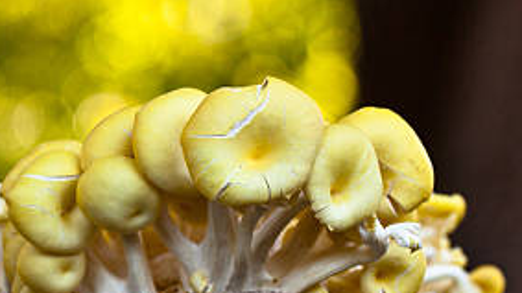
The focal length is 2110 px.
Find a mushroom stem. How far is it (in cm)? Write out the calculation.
Location: (336, 260)
Endpoints: (279, 290), (386, 234)
Apparent span = √((386 - 279)² + (290 - 234)²) = 121 px
Physical span ≈ 3.4 cm
Depth = focal length · physical span / apparent span = 2110 · 3.4 / 121 = 59.3 cm
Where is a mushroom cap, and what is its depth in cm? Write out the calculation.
Location: (251, 142)
Endpoints: (190, 172), (320, 111)
Apparent span = √((320 - 190)² + (172 - 111)²) = 144 px
Physical span ≈ 3.8 cm
Depth = focal length · physical span / apparent span = 2110 · 3.8 / 144 = 55.7 cm
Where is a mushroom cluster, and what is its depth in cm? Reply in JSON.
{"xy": [209, 222], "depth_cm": 59.8}
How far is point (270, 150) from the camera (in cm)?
57.0
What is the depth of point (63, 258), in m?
0.608
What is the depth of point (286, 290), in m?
0.606
